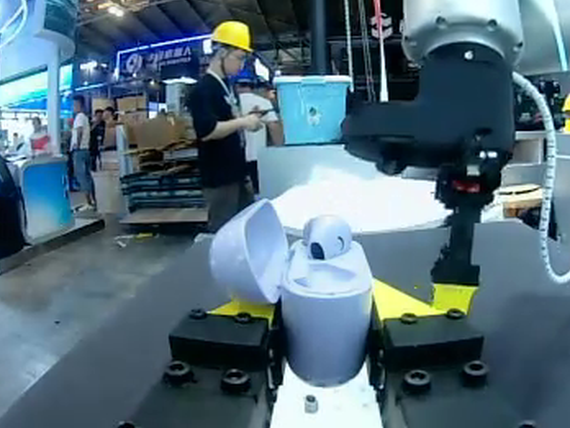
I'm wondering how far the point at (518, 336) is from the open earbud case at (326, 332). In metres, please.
0.298 metres
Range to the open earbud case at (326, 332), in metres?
0.092 metres
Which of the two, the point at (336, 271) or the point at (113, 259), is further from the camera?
The point at (113, 259)
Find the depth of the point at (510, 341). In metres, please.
0.269 metres
